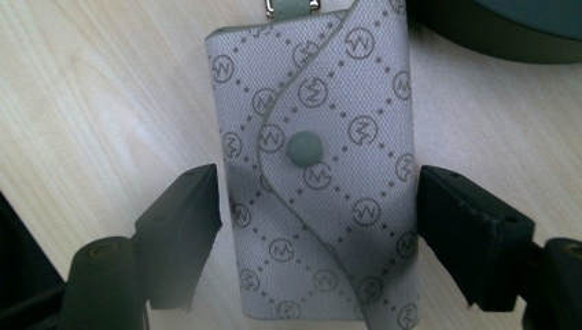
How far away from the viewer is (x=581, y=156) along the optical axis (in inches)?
4.05

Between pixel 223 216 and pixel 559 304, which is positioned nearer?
pixel 559 304

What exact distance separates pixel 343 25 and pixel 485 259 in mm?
68

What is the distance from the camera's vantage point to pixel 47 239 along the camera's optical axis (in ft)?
0.46

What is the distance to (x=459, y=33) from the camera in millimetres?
94

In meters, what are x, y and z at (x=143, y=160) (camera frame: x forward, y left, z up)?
(0.128, 0.063, 0.002)

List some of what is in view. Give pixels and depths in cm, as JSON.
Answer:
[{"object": "key pouch", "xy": [323, 165], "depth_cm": 9.0}, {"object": "snap", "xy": [302, 150], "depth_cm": 8.9}]

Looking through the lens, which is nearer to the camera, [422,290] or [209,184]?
[209,184]

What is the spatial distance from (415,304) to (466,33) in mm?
87

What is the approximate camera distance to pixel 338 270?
10.0 centimetres

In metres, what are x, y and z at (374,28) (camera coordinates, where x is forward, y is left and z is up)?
(0.084, -0.024, 0.038)

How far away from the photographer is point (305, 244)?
99mm

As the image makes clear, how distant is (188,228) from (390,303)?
68 millimetres

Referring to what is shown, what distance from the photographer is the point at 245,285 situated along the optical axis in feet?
0.36

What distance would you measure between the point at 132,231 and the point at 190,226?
0.256 feet

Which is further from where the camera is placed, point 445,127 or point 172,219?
point 445,127

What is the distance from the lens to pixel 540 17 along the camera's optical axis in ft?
0.24

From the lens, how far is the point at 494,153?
0.351ft
